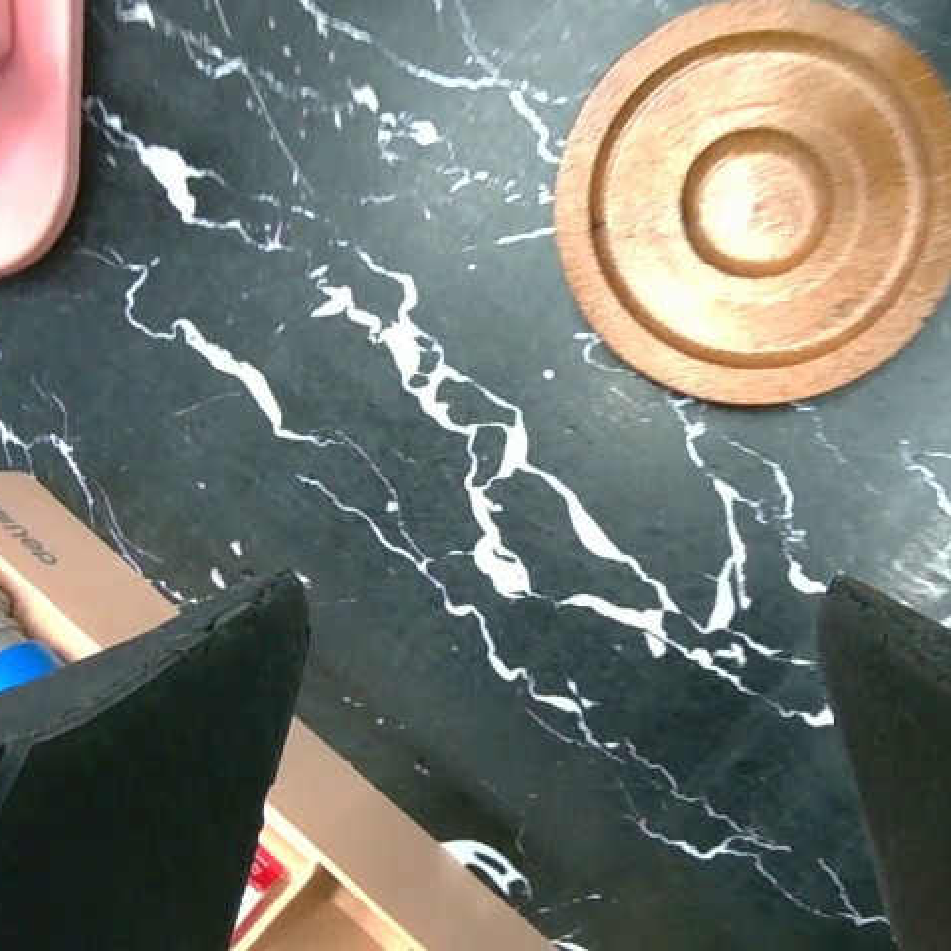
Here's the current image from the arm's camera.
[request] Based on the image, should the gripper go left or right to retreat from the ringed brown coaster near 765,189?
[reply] Left.
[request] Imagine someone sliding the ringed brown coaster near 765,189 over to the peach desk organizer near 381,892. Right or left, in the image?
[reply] Left.
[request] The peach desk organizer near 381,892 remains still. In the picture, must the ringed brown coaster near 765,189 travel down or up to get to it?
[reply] Down.
